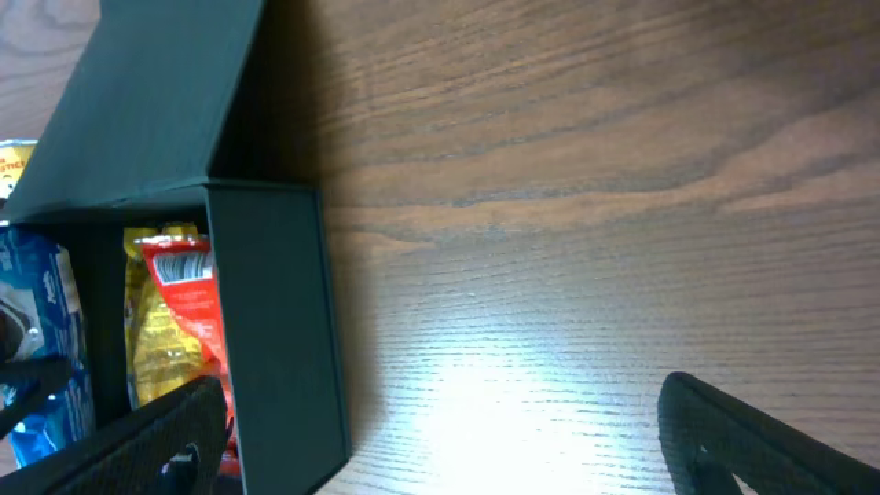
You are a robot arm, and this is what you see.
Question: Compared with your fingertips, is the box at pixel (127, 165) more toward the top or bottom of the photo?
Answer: top

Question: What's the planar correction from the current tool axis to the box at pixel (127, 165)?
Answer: left by 17.2 centimetres, up by 0.9 centimetres

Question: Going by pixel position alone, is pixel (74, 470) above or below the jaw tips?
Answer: below

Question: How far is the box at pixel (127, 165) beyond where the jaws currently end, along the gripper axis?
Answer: approximately 16.8 centimetres

